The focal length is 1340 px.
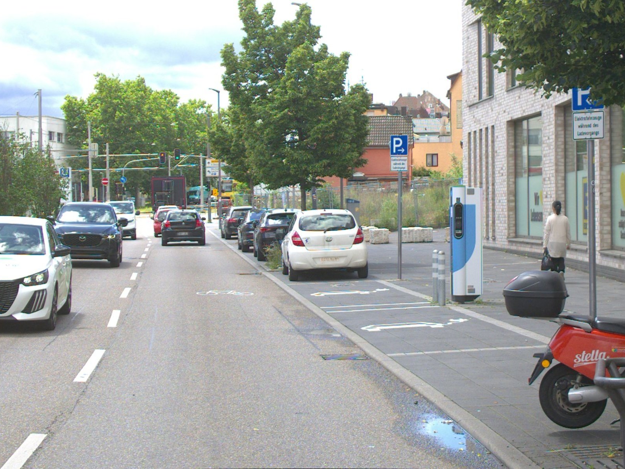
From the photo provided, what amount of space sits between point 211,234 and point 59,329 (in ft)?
112

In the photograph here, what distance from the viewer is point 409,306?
20.6m

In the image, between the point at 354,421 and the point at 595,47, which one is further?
the point at 354,421

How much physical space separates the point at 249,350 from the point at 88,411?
4848mm

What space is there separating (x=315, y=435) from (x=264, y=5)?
2540 centimetres

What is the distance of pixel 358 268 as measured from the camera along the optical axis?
2857cm

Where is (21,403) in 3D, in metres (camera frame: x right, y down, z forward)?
(-2.37, 1.37, 10.89)

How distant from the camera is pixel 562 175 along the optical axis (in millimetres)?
32248

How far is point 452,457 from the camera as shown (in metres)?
8.81

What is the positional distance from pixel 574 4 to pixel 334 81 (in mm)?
24881

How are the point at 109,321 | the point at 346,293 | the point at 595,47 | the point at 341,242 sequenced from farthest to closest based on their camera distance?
the point at 341,242 > the point at 346,293 > the point at 109,321 > the point at 595,47

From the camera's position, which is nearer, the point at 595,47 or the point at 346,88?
the point at 595,47

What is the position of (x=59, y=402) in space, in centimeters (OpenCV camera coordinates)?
(-207, 137, 1096)

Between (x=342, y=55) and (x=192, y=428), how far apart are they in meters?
23.2

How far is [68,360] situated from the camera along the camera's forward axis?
1390 centimetres

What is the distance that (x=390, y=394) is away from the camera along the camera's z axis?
11.7m

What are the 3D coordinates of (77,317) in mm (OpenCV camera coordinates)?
(-3384, 1192, 19244)

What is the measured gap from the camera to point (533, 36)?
25.1ft

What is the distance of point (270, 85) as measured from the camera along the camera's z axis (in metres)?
34.4

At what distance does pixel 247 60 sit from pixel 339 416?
23.6 m

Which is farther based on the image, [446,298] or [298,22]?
[298,22]

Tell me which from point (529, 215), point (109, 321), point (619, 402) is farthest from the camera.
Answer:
point (529, 215)

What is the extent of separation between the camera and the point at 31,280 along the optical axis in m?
16.9
